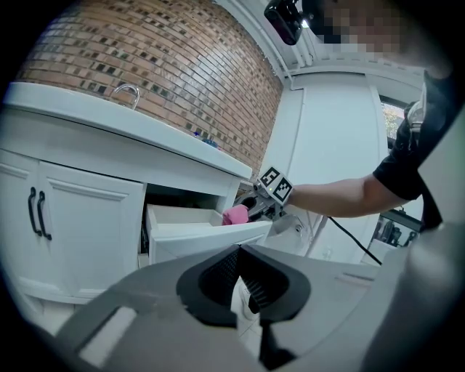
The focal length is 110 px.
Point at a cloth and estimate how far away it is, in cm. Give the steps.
Pixel: (236, 215)
Edge pixels: (222, 215), (247, 213)
Span in pixels = sqrt((247 - 222)^2 + (215 - 213)^2) = 25 px
True span ≈ 6.3 cm
Depth = focal length * true span / span in pixels = 110 * 6.3 / 25 = 27.7 cm
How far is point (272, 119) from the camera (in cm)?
131.2
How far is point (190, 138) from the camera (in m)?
0.248
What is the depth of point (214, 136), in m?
0.834
